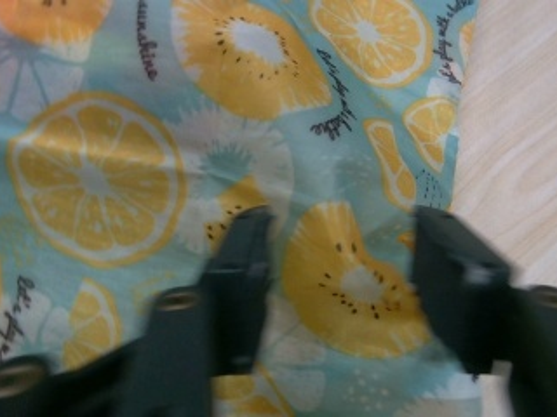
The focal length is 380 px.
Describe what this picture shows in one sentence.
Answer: A dark two-fingered gripper is over a blue-green fabric-like item printed with yellow fruit slices and handwritten-style words, lying on a pale wood-grain surface.
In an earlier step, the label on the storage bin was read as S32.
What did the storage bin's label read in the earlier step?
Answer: S32
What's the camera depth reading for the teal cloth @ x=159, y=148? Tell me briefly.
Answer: Somewhere near 14.4cm.
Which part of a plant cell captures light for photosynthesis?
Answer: The chloroplast
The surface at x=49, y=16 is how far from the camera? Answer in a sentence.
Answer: It's about 15.2cm away.
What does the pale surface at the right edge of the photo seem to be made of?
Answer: It seems to be made of light wood or a wood-look material.
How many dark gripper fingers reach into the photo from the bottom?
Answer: Two
